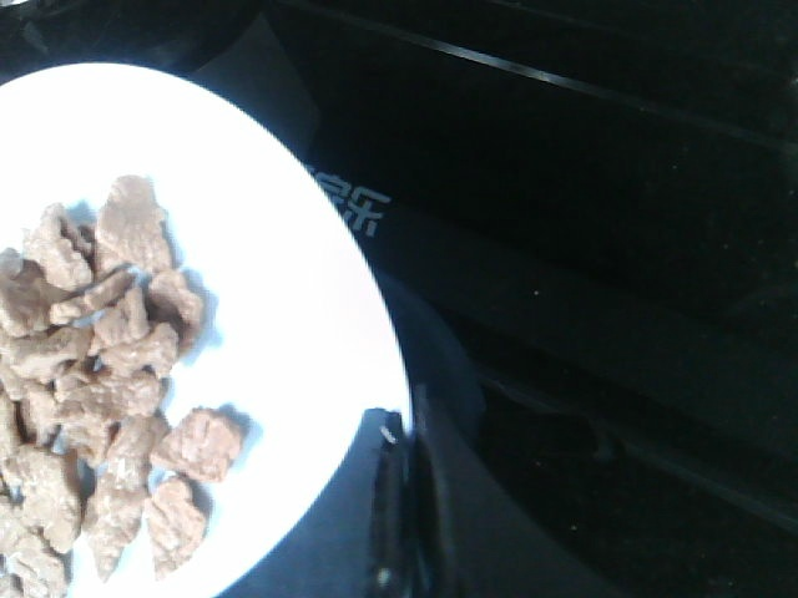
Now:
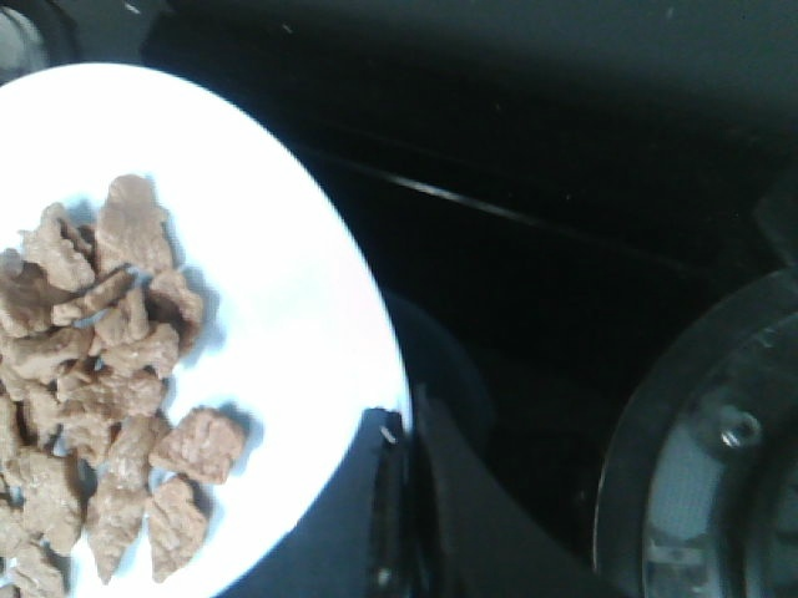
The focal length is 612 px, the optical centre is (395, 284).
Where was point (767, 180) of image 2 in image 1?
out of view
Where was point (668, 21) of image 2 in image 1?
out of view
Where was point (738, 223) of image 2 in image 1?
out of view
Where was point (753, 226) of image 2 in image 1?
out of view
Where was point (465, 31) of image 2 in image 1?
out of view
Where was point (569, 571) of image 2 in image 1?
on the gripper
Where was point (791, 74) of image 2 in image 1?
out of view
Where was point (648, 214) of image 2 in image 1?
out of view
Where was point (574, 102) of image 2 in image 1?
out of view
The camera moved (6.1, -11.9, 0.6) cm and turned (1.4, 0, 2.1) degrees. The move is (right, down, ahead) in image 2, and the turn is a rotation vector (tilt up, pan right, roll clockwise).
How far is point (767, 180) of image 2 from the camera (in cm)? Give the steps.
In image 1: out of view, so can't triangulate
Depth by eye ≈ 19.4 cm
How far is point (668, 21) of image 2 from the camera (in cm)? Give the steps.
In image 1: out of view, so can't triangulate
Depth by eye ≈ 21.7 cm
